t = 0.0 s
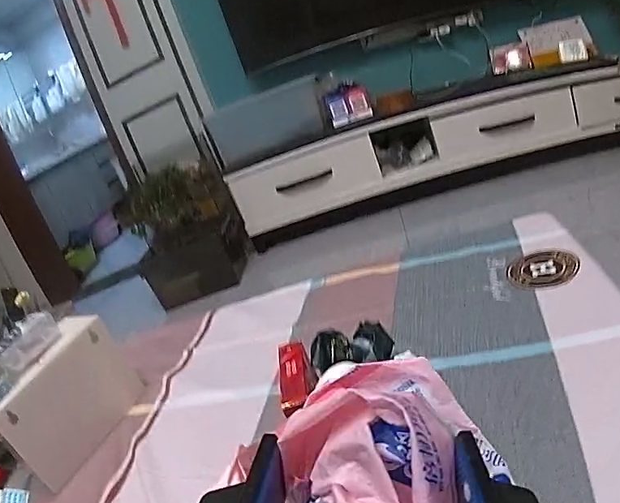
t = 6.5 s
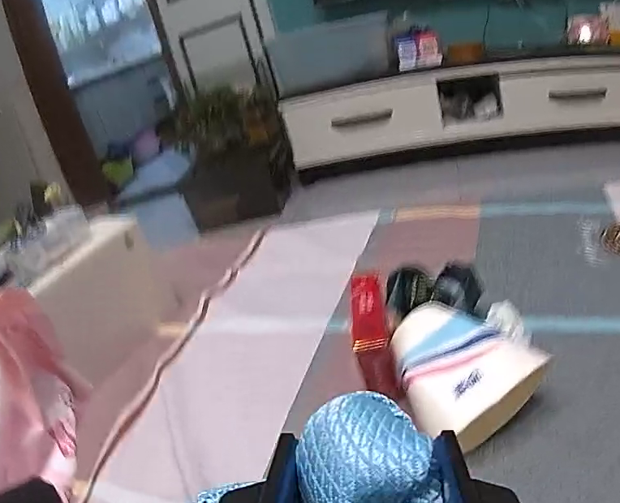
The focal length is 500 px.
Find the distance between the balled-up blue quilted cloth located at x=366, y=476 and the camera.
about 0.3 feet

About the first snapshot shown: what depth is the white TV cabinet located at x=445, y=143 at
about 6.2 feet

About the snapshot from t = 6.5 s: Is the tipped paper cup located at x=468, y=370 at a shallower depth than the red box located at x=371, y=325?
yes

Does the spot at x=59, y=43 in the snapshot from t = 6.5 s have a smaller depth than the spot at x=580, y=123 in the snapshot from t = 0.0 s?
no

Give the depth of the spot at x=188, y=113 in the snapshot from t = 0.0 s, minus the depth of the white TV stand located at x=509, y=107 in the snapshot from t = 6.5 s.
1.6 feet

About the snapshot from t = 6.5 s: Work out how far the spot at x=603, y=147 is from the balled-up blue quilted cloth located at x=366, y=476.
about 6.6 feet

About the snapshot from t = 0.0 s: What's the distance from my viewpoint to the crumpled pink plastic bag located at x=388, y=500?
about 0.3 feet

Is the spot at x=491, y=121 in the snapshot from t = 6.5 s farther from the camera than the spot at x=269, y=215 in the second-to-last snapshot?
no

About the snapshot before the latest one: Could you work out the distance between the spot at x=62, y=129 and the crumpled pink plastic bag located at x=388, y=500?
about 14.6 feet

